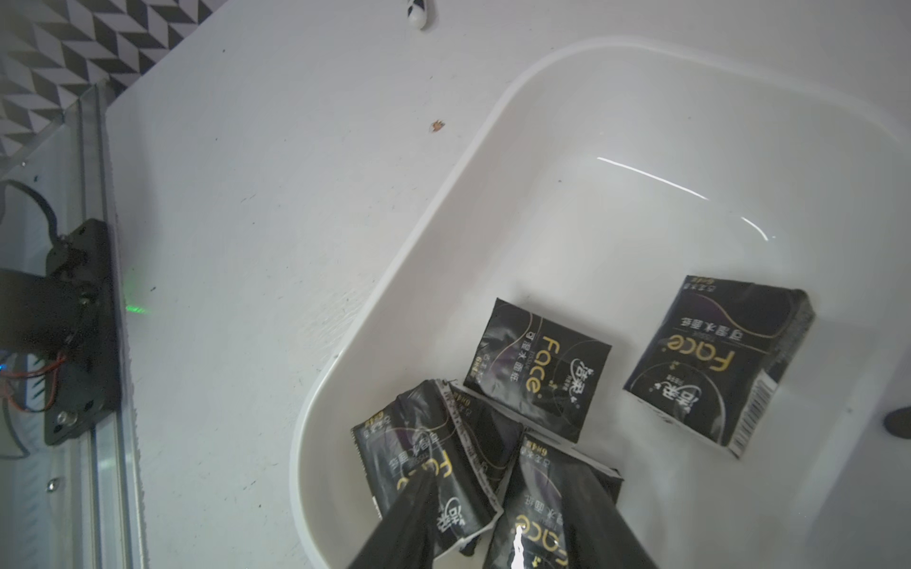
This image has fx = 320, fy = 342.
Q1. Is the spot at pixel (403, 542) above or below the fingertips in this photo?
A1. below

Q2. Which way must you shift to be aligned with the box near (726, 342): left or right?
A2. right

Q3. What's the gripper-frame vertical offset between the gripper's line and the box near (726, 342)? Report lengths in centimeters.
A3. up: 1.2 cm

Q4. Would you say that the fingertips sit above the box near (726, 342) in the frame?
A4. no

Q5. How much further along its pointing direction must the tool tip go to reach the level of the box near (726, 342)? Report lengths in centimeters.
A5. 4.8 cm

